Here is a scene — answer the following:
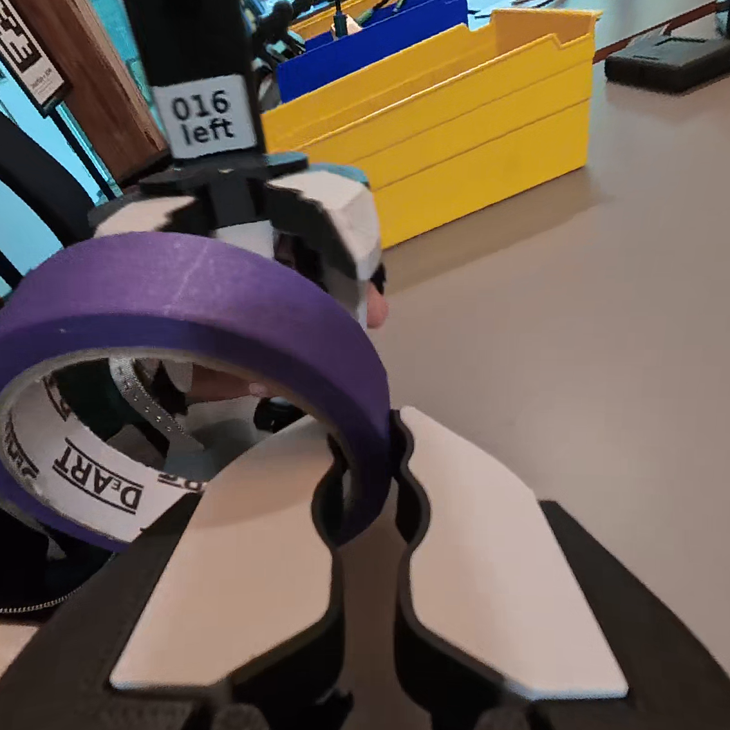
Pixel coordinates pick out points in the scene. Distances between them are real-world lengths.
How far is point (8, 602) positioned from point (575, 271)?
399 millimetres

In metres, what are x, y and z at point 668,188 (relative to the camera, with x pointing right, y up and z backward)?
(0.215, 0.119, -0.387)

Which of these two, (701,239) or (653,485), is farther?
(701,239)

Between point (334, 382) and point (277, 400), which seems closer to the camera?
point (334, 382)

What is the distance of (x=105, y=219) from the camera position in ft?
0.600

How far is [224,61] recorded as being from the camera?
238 millimetres

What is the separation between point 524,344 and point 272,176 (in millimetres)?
164

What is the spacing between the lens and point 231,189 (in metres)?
0.225

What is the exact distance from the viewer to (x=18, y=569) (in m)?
0.312

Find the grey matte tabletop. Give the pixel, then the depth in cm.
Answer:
[692, 358], 25.0 cm

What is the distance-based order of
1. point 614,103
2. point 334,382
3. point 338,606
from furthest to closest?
point 614,103
point 334,382
point 338,606

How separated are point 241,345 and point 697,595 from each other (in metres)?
0.173

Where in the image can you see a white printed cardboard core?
(183, 398)

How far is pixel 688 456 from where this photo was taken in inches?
8.17

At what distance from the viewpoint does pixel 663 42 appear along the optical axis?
57.9 centimetres

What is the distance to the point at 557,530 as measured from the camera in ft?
0.281

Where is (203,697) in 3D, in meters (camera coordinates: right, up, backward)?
(-0.020, -0.041, -0.058)

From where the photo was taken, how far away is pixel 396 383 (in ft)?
1.038

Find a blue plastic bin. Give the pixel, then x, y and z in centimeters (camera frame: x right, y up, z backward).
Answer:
(371, 44), at (0.9, 43.1, -79.6)

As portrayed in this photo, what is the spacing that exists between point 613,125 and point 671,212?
190mm
